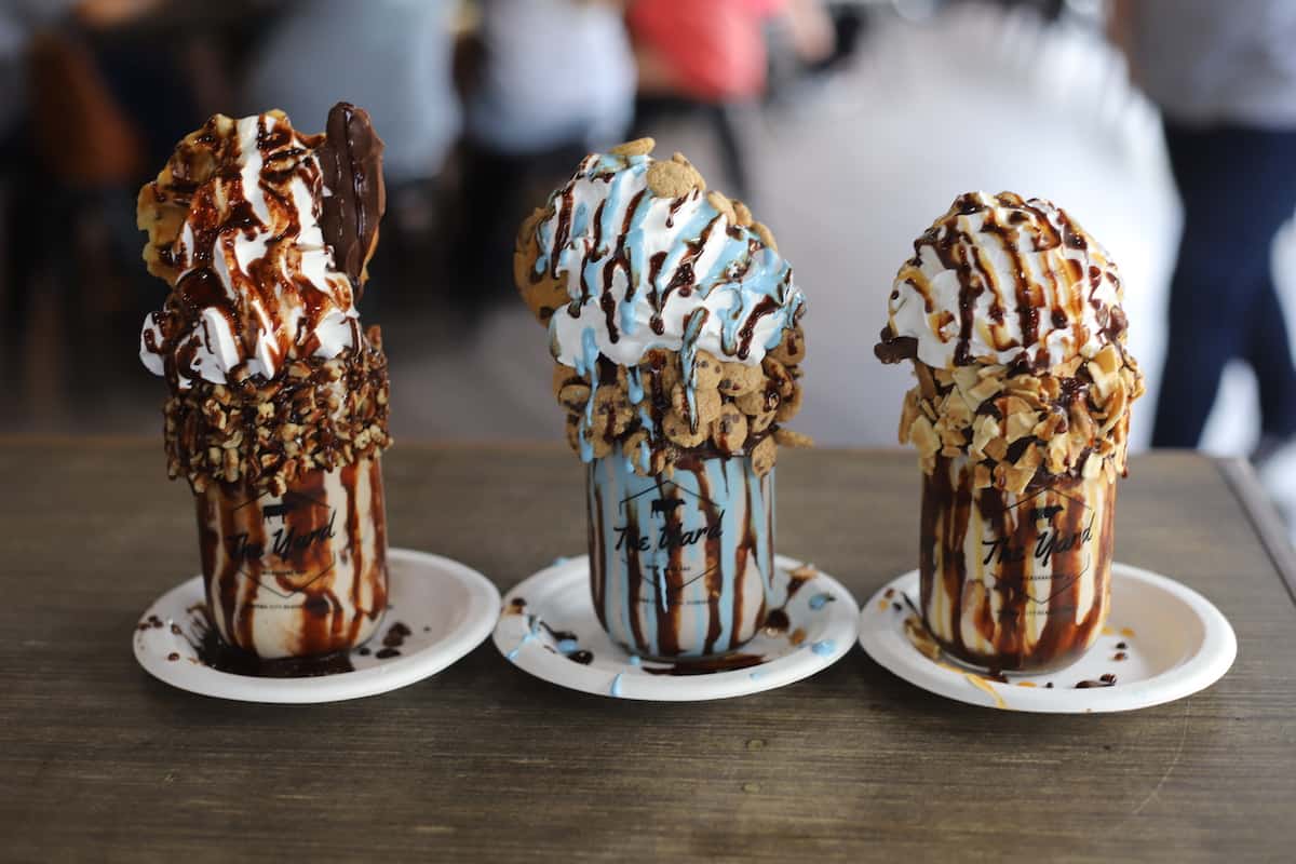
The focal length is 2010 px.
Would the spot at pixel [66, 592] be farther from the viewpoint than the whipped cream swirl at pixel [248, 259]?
yep
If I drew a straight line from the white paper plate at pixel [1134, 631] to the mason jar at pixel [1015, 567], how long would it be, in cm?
10.5 centimeters
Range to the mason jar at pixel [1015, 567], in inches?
34.1 inches
